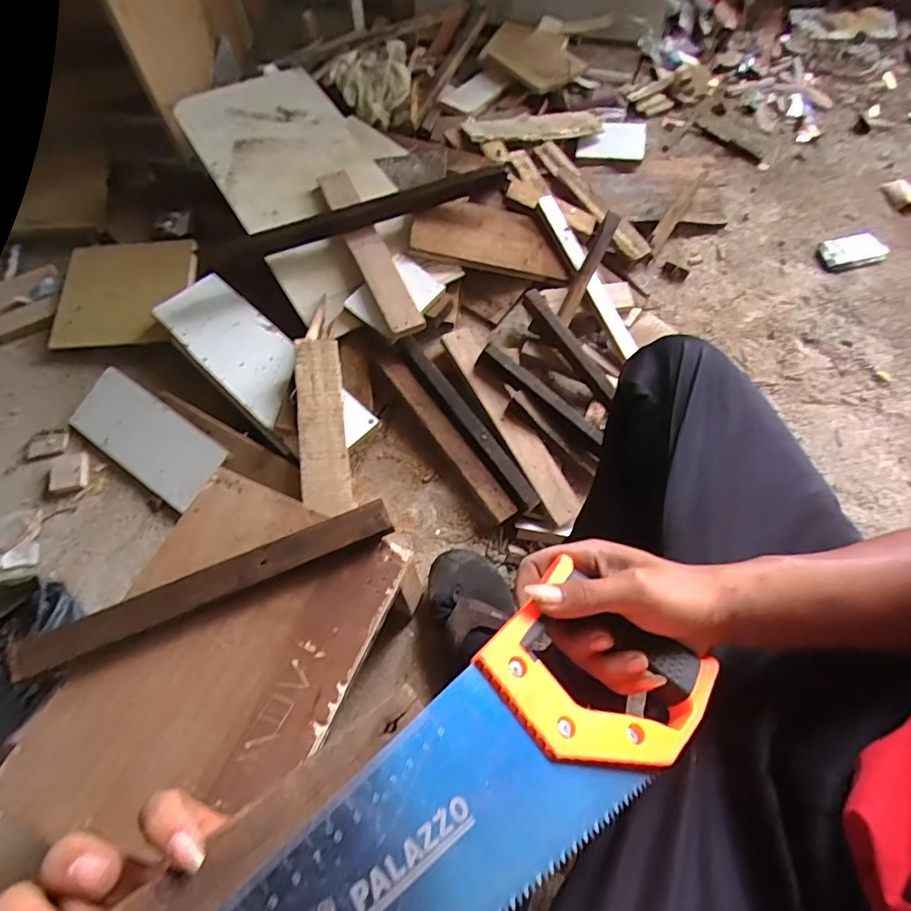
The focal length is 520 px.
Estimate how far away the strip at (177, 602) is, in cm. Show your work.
Opposite edges: (9, 668), (388, 515)
Actual size ≈ 36.6 cm
Apparent size = sqrt((388 - 9)^2 + (668 - 515)^2) = 409 px
Depth = focal length * actual size / apparent size = 520 * 36.6 / 409 = 46.5 cm
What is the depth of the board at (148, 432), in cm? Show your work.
Opposite edges: (87, 393), (206, 485)
Actual size ≈ 22.0 cm
Apparent size = sqrt((206 - 87)^2 + (485 - 393)^2) = 150 px
Depth = focal length * actual size / apparent size = 520 * 22.0 / 150 = 76.3 cm
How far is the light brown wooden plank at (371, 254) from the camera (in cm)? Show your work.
Opposite edges: (330, 174), (411, 334)
Actual size ≈ 28.7 cm
Apparent size = sqrt((411 - 330)^2 + (334 - 174)^2) = 179 px
Depth = focal length * actual size / apparent size = 520 * 28.7 / 179 = 83.4 cm
